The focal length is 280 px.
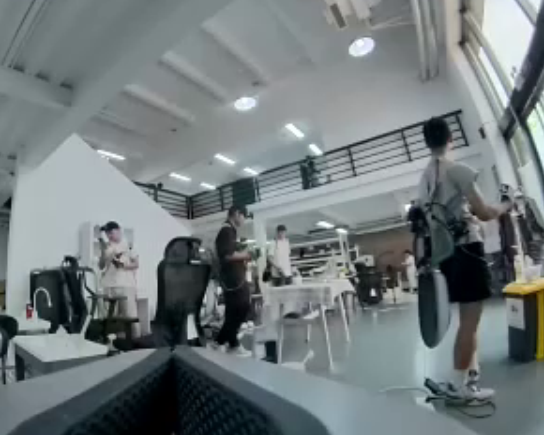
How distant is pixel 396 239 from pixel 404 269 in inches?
29.66

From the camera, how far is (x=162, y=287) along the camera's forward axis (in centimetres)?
159.0

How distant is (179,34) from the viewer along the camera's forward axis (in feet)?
4.888

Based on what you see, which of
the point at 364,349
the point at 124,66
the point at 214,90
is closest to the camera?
the point at 124,66

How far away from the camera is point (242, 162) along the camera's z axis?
8226 mm

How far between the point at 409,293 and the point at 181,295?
21.887ft

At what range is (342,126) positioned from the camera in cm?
699.6

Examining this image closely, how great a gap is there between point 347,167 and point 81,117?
6.049m

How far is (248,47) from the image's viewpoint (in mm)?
6064

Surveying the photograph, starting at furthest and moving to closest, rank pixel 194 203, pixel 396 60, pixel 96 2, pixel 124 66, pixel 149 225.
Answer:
1. pixel 194 203
2. pixel 396 60
3. pixel 149 225
4. pixel 124 66
5. pixel 96 2

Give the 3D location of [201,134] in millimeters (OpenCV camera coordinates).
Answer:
(-2039, -2554, 8229)

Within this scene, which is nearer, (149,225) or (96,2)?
(96,2)

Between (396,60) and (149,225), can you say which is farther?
(396,60)

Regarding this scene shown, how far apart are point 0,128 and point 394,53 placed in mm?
7748

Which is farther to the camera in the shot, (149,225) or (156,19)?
(149,225)

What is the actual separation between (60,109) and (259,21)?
16.465 ft

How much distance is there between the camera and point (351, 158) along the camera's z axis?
269.82 inches

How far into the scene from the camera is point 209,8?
1.365 metres

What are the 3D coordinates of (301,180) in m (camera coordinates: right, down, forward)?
(0.763, -0.934, 7.534)

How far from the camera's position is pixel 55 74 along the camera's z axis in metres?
1.682

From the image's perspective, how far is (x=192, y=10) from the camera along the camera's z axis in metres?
1.347

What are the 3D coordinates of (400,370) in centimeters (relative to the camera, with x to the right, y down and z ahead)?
(111.9, 122.9, 225.9)

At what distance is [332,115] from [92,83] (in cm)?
622.4
